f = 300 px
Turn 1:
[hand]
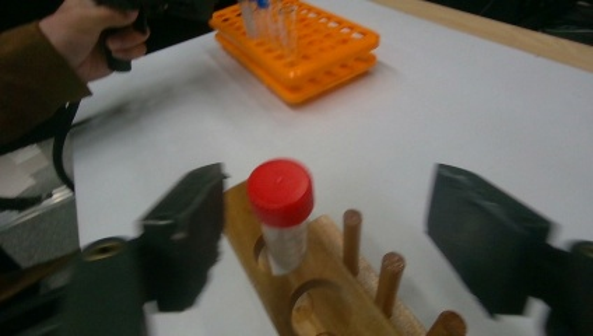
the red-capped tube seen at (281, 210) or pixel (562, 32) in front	red-capped tube seen at (281, 210)
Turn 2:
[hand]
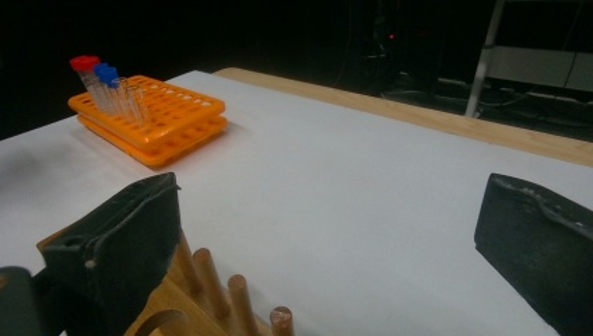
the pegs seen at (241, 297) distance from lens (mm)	152
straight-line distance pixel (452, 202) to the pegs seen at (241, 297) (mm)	225
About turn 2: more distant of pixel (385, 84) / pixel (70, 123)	pixel (385, 84)
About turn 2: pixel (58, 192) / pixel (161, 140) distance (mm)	136
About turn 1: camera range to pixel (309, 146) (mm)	294
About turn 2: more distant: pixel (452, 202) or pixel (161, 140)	pixel (161, 140)
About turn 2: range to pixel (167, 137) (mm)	354
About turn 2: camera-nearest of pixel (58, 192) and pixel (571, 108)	pixel (58, 192)
